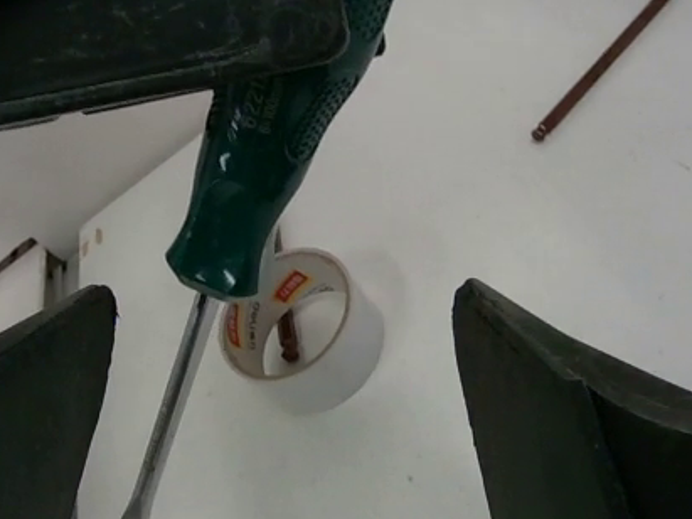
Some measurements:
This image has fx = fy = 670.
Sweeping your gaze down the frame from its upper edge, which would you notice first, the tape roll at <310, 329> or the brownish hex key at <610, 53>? the brownish hex key
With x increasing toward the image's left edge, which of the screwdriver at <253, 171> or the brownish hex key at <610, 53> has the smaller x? the brownish hex key
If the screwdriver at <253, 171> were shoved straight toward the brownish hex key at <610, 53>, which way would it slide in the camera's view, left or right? right
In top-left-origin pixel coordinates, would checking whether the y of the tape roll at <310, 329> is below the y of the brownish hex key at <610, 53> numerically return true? no
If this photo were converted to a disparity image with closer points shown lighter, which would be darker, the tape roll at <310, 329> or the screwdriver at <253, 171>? the tape roll
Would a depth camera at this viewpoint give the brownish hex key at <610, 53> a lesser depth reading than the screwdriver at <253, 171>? no
